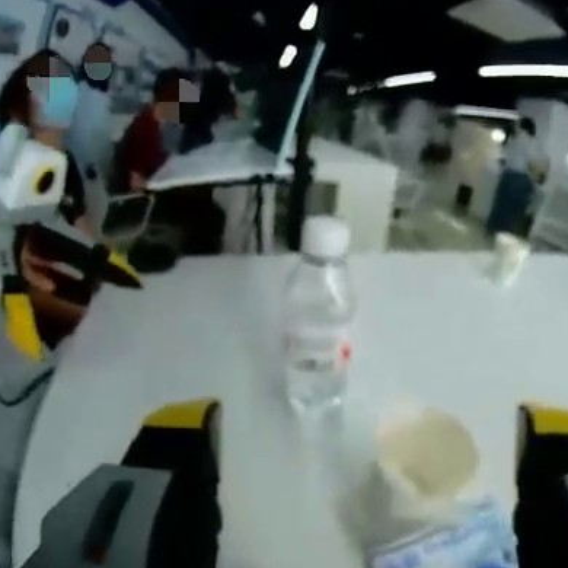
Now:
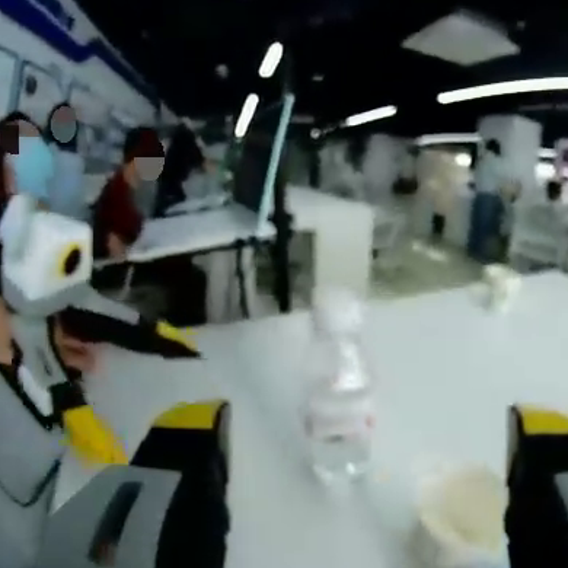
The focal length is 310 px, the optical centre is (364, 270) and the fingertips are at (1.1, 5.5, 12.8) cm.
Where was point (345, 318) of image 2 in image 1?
[330, 241]
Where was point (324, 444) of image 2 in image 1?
[299, 372]
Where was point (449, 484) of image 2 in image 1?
[412, 428]
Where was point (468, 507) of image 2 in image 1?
[427, 457]
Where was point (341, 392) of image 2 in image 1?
[319, 316]
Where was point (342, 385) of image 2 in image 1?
[321, 309]
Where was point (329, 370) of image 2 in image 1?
[310, 293]
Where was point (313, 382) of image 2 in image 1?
[293, 304]
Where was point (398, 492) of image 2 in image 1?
[365, 431]
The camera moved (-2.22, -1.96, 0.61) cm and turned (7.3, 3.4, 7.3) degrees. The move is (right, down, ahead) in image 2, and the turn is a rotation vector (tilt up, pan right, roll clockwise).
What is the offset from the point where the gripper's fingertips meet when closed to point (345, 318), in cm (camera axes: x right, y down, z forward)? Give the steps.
Same point in image 1: (330, 241)
Lens distortion: small
Corrected for the turn = (330, 241) rotated by (-7.3, -3.4, -7.3) degrees = (310, 286)
Shift in x = 310 - 345 = -35 px
Pixels from centre = 310 - 364 = -54 px
Depth = (focal length * move right - pixels from centre * move ahead) / shift = (310 * (-2.22) - (-54) * 0.61) / (-35) = (-688.2 - (-32.94)) / (-35) = -655.26 / (-35) = 18.7 cm
Right of the camera = (x - centre x) * depth / focal length = (345 - 364) * 18.7 / 310 = -1.1 cm
Down from the camera = (y - centre y) * depth / focal length = (318 - 270) * 18.7 / 310 = 2.9 cm
Offset = (right, down, depth) - fingertips = (-1.1, 2.9, 18.7) - (1.1, 5.5, 12.8) = (-2.2, -2.6, 5.9) cm
Between the fingers? no
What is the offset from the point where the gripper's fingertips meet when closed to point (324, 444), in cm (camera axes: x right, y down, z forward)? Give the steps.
Same point in image 1: (299, 372)
Lens distortion: large, but it mostly cancels out here
Corrected for the turn = (299, 372) rotated by (-7.3, -3.4, -7.3) degrees = (293, 429)
Shift in x = 293 - 324 = -31 px
Pixels from centre = 293 - 364 = -71 px
Depth = (focal length * move right - pixels from centre * move ahead) / shift = (310 * (-2.22) - (-71) * 0.61) / (-31) = (-688.2 - (-43.31)) / (-31) = -644.89 / (-31) = 20.8 cm
Right of the camera: about -3.1 cm
Down from the camera: about 13.3 cm
Offset = (right, down, depth) - fingertips = (-3.1, 13.3, 20.8) - (1.1, 5.5, 12.8) = (-4.2, 7.8, 8.0) cm
Between the fingers? no
